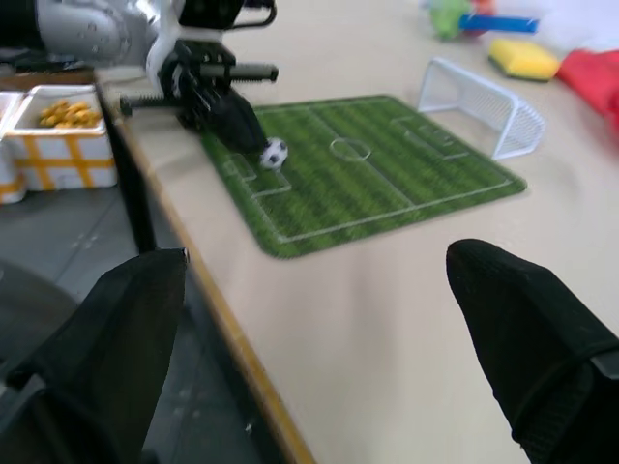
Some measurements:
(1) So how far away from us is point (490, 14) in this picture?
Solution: It's 639 mm away.
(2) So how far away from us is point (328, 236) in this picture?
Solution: It's 236 mm away.
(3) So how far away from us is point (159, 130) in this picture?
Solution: It's 320 mm away.
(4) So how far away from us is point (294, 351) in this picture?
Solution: It's 174 mm away.
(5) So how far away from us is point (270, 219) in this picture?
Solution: It's 242 mm away.
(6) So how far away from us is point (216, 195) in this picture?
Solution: It's 259 mm away.
